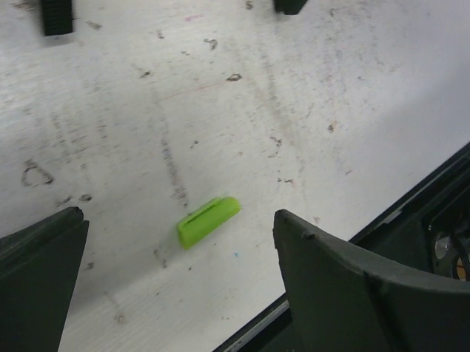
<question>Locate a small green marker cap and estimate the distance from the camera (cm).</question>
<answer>x=208, y=220, 19cm</answer>
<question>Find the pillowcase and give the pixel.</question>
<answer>I'd need a view that shows the pillowcase, and this one doesn't.</answer>
